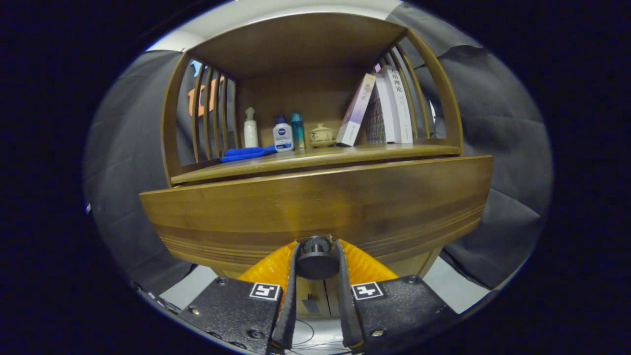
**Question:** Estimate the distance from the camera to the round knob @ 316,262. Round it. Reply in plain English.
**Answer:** The distance between the lens and the round knob @ 316,262 is 10 centimeters.

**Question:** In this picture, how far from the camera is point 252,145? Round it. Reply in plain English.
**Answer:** The estimated depth of point 252,145 from the camera is 51 centimeters.

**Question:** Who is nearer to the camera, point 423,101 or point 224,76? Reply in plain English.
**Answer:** Looking at point 423,101 and point 224,76, the camera sits closer to point 423,101.

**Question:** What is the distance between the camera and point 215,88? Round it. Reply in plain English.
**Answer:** Seen from the camera, point 215,88 lies at a depth of 32 centimeters.

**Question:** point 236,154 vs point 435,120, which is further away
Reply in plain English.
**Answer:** From the camera's viewpoint, the farther of point 236,154 and point 435,120 is point 435,120.

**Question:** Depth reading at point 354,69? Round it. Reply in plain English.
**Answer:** The z-distance from the camera to point 354,69 is 48 centimeters.

